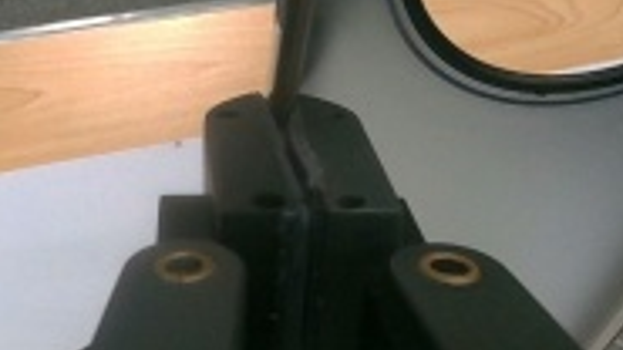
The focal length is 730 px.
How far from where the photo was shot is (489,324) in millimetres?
72

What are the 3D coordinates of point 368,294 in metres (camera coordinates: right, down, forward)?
(0.007, 0.014, 0.088)

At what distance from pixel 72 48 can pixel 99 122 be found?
0.169 ft

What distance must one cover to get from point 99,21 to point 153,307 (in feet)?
4.12

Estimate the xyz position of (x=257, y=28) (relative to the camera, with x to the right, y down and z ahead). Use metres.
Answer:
(-0.031, -0.081, 0.409)

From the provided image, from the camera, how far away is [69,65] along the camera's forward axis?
1.207 ft

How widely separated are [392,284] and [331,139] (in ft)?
0.11

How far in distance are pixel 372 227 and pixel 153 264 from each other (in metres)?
0.03

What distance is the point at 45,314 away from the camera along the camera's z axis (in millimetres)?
264

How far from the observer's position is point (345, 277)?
3.49 inches

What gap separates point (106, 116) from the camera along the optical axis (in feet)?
1.16

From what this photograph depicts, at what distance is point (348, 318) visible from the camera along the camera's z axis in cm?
8.9

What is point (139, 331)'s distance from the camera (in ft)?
0.22

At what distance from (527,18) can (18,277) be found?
332 mm

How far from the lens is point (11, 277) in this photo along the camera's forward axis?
0.27 meters

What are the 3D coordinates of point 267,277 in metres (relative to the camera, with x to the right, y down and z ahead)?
(-0.006, 0.013, 0.090)

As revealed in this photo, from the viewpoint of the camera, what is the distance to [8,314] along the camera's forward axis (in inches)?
10.27

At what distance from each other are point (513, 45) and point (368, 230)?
0.38 meters
